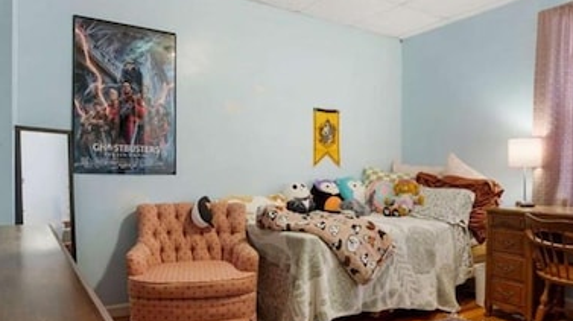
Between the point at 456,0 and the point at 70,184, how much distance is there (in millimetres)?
3346

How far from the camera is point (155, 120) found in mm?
3028

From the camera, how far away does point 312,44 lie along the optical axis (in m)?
3.92

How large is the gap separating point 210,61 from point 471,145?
244 cm

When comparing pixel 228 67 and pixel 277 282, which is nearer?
pixel 277 282

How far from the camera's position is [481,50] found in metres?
3.89

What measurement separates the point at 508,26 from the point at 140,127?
3.13 metres

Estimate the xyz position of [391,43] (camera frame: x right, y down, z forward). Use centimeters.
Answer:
(109, -123, 455)

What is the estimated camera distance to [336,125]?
4.05 m

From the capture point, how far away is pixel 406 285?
2.94 m

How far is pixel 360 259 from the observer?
8.61ft

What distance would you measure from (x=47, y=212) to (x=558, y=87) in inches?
147

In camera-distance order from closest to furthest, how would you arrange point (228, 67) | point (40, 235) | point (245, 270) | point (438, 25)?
point (40, 235)
point (245, 270)
point (228, 67)
point (438, 25)

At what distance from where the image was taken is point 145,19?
303cm

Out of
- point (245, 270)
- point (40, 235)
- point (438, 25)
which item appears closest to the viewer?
point (40, 235)

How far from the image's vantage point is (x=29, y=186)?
2441mm

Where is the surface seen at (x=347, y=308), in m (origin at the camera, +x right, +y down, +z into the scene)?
(0.38, 0.94, 2.65)

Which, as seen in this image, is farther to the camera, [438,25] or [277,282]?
[438,25]

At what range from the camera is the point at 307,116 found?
385 cm

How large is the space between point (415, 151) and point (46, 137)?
11.2ft

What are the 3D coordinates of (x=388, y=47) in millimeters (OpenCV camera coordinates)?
(1048, -1173, 4513)

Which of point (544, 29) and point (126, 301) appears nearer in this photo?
point (126, 301)

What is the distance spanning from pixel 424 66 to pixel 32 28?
3.50m
